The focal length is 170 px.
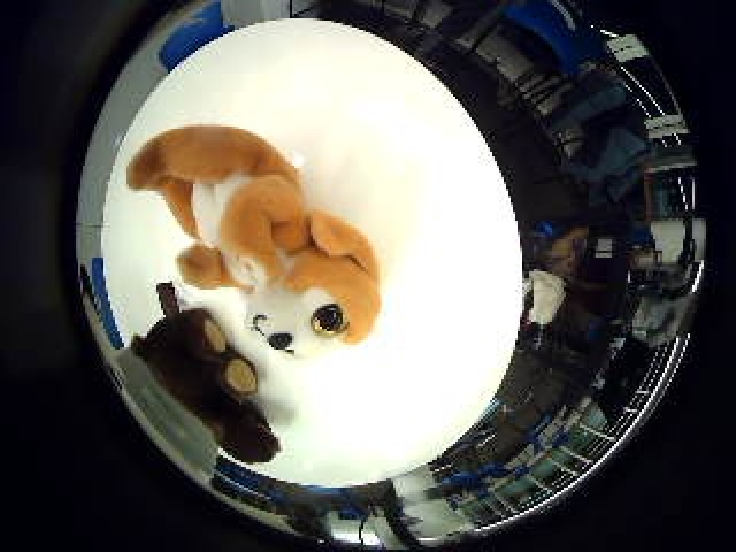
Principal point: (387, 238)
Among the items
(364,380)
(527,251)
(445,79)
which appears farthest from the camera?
(445,79)

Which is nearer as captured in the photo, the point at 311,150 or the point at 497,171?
the point at 311,150

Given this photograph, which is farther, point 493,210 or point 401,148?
point 493,210

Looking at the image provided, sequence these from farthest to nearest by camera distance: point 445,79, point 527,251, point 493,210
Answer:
point 445,79, point 527,251, point 493,210

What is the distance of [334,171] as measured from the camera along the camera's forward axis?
0.14 m

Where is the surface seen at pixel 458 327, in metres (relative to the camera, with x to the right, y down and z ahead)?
(0.073, 0.101, 0.166)

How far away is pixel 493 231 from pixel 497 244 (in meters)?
0.02

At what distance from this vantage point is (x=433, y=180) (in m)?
0.16

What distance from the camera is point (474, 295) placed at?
0.559ft

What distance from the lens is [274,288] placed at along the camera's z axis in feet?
0.22

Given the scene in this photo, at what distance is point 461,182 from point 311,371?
0.803ft

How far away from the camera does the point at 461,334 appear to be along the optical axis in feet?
0.55

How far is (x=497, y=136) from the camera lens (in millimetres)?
1117

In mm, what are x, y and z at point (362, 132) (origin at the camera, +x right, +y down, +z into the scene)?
(-27, -95, 148)

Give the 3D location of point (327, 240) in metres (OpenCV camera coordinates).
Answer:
(-0.030, 0.003, 0.079)

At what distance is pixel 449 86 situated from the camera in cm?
105.2

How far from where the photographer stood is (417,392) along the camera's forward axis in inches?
6.14

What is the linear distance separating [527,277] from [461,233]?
105.0 centimetres

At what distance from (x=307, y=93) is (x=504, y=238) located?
0.886 ft

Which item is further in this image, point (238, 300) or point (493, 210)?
point (493, 210)

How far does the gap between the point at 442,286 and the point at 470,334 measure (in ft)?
0.25

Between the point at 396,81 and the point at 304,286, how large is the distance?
21.9 centimetres

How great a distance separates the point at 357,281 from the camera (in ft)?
0.29
